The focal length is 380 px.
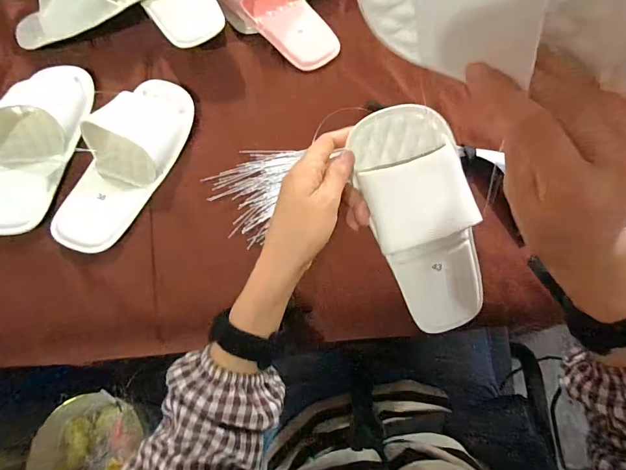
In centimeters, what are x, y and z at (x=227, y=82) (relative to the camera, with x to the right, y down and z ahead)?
(-11.4, -20.4, 50.2)

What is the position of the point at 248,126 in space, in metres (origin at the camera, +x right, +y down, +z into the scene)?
(-0.084, -0.140, 0.487)

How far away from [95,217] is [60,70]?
0.226 metres

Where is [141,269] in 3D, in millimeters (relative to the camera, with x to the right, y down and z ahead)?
(-188, 38, 412)

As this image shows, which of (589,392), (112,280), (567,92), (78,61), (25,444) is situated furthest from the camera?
(25,444)

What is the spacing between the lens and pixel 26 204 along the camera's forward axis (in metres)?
0.422

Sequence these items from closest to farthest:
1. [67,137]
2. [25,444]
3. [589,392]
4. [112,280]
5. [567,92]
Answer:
1. [567,92]
2. [589,392]
3. [112,280]
4. [67,137]
5. [25,444]

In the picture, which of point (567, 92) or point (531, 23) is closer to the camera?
point (531, 23)

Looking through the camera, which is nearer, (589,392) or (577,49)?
(577,49)

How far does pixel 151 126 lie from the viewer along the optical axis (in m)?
0.446

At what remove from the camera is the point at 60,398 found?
31.78 inches

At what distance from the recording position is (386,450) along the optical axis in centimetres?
38.4

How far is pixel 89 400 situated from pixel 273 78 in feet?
2.676

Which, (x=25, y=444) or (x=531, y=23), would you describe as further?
(x=25, y=444)

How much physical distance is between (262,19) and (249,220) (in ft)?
0.987

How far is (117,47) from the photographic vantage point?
518 millimetres

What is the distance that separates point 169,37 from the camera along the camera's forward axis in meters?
0.484

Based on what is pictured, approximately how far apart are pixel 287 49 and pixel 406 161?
0.288m

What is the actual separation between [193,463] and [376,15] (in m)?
0.346

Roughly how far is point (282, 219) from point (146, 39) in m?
0.403

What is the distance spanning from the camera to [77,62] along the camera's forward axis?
0.501 m

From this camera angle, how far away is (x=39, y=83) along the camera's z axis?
471mm

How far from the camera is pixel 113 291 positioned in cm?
40.6
